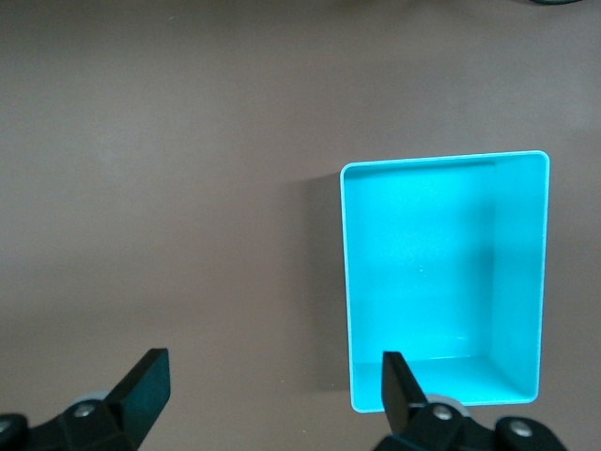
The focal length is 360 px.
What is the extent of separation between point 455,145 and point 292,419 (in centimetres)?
48.6

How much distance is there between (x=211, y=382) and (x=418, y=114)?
1.668 feet

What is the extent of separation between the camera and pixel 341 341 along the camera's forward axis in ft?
1.821

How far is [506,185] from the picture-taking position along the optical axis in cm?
49.6

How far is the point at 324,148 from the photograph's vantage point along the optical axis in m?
0.512

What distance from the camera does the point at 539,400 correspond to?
564mm

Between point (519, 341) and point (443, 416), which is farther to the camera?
point (519, 341)

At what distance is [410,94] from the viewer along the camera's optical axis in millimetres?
499

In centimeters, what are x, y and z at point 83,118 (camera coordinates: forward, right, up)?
(51.1, -31.2, 15.3)

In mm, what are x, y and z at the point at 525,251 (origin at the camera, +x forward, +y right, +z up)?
(463, 286, -31)

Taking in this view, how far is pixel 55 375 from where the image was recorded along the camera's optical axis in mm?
572

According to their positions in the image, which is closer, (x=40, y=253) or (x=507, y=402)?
(x=507, y=402)

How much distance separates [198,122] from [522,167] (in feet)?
1.426

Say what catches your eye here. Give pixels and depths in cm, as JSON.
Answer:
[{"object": "bin", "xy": [442, 282], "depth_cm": 53.8}]

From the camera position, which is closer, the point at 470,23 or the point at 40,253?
the point at 470,23

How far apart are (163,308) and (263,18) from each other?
0.441 m

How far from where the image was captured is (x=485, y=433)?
0.102 metres

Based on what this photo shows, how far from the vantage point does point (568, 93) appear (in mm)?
495
